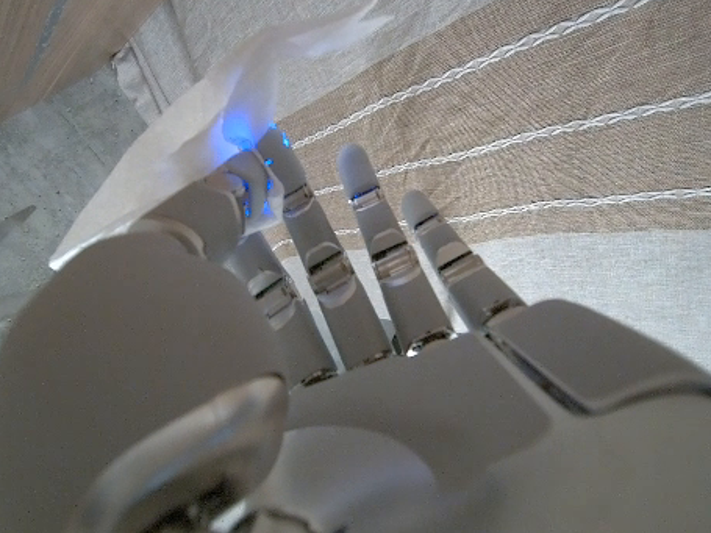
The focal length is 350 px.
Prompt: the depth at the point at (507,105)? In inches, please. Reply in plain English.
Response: The point at (507,105) has a depth from the camera of 18.8 in.

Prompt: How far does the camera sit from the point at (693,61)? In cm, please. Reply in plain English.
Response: The distance between the lens and the point at (693,61) is 37.8 cm.

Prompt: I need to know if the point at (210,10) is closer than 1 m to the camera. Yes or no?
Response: yes

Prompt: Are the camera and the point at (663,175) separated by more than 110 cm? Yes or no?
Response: no

